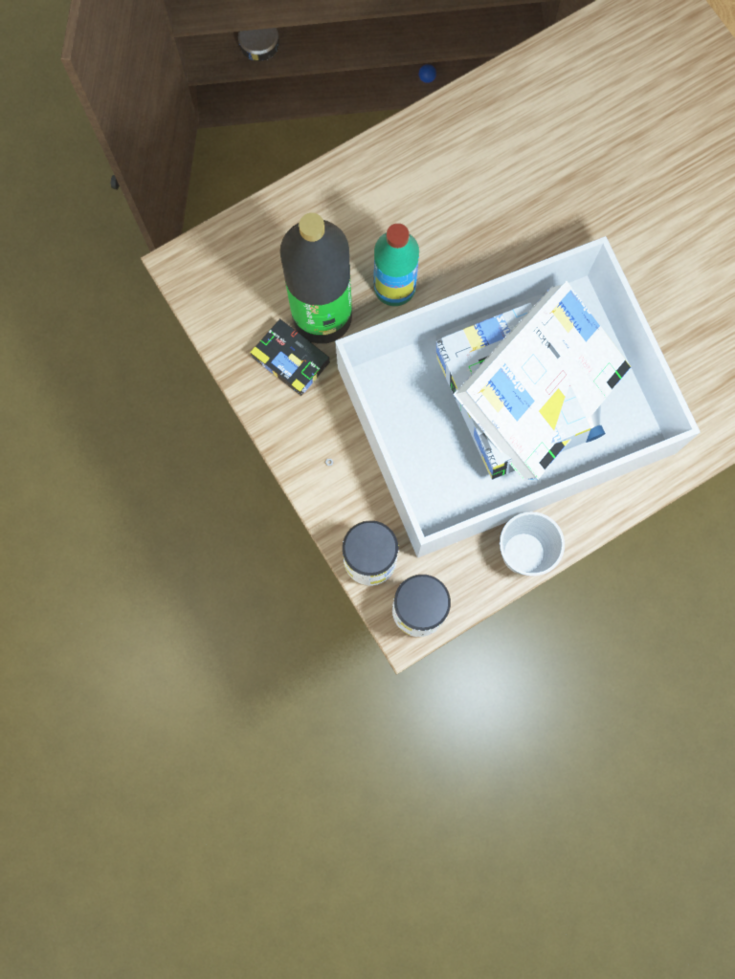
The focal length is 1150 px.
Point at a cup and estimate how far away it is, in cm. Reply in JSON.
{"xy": [531, 544], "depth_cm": 160.5}
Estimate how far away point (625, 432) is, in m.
1.639
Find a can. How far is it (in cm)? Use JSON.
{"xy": [421, 605], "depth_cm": 148.2}
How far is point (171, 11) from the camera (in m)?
2.274
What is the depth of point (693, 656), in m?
2.377
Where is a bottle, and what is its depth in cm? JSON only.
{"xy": [318, 278], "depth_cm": 143.7}
